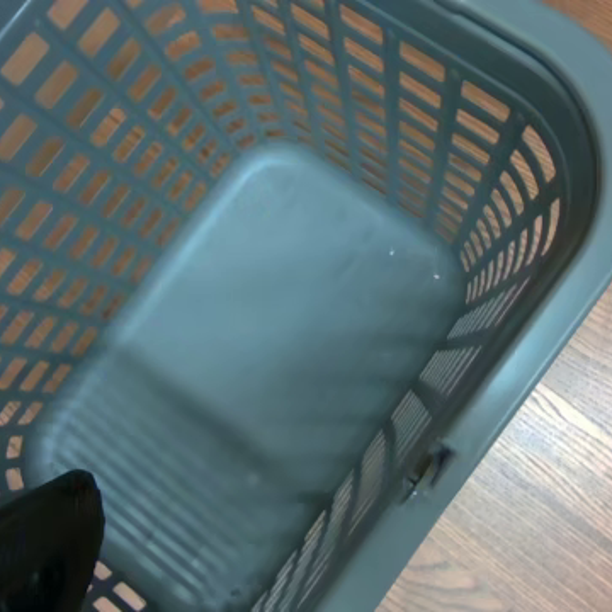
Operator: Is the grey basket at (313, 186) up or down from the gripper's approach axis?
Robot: Down
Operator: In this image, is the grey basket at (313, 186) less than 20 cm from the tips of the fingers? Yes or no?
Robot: No
